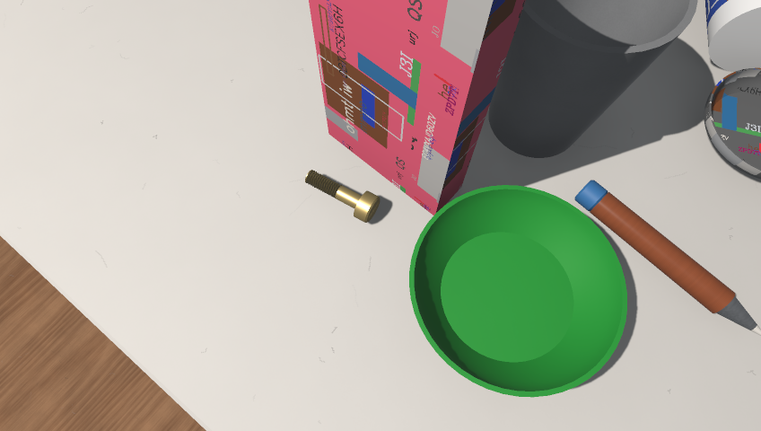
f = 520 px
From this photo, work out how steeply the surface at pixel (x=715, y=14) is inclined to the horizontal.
90°

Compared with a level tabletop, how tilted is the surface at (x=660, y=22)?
84°

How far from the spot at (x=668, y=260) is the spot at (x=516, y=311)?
7.8 centimeters

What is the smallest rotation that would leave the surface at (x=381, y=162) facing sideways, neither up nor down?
0°

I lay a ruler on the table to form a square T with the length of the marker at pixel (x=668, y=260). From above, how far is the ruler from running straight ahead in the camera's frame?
46°

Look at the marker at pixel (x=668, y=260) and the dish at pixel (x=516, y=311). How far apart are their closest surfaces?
1.9 centimeters

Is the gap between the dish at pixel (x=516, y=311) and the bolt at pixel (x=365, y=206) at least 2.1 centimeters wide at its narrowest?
yes

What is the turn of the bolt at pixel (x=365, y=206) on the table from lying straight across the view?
30°

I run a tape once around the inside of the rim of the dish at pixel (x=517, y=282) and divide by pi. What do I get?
9.4 centimeters

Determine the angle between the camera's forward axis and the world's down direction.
23°

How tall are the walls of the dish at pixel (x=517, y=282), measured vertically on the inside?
2.1 centimeters

